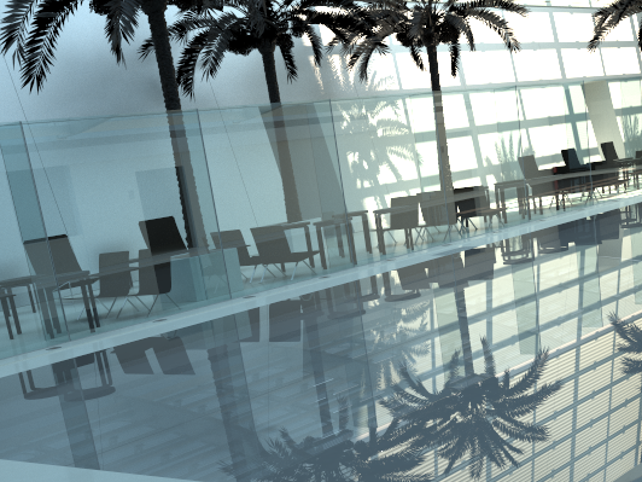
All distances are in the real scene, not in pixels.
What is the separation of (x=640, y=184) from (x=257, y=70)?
31.0 ft

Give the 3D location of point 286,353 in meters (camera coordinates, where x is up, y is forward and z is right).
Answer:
(-1.08, 10.32, -0.34)

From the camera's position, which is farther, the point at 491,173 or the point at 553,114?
the point at 553,114

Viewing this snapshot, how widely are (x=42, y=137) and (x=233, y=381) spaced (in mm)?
5526

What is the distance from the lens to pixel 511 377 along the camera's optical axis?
768 centimetres

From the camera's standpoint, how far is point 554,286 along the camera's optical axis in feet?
39.9

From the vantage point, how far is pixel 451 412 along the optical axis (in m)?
6.88

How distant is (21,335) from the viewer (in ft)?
42.5

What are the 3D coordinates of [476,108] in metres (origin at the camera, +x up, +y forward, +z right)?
(2.42, 20.67, 2.92)

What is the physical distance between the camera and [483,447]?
5918mm

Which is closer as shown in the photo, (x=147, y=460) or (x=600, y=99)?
(x=147, y=460)

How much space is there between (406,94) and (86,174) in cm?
697

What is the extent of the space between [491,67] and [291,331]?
23551mm

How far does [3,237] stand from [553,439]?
876 cm

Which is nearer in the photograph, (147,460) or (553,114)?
(147,460)

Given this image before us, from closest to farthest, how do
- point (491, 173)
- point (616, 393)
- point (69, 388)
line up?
point (616, 393)
point (69, 388)
point (491, 173)

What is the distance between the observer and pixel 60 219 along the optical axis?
1357 centimetres

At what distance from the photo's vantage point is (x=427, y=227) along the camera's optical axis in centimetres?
1931

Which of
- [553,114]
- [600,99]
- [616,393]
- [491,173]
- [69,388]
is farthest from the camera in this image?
[600,99]

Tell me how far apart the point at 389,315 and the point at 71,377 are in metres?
3.49

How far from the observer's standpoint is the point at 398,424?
6.77 metres

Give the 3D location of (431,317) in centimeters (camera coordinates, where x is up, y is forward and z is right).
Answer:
(-79, 1127, 117)

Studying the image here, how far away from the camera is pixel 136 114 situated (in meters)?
14.6
